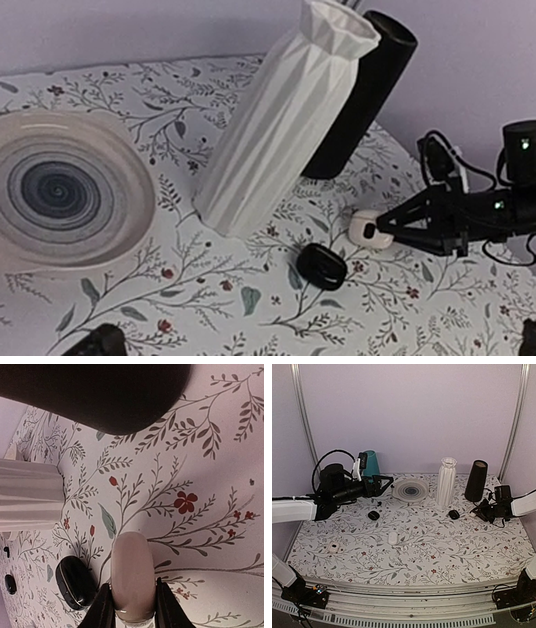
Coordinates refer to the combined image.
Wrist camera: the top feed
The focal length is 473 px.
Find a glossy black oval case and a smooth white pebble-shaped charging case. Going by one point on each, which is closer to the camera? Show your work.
Glossy black oval case: at (322, 267), depth ≈ 45.5 cm
Smooth white pebble-shaped charging case: at (363, 229), depth ≈ 53.6 cm
Depths: 45.5 < 53.6
Closer: glossy black oval case
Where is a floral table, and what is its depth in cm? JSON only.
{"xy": [438, 345], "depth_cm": 46.6}
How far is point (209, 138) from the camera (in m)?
0.558
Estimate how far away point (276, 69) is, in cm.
36.9
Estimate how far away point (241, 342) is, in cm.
36.5
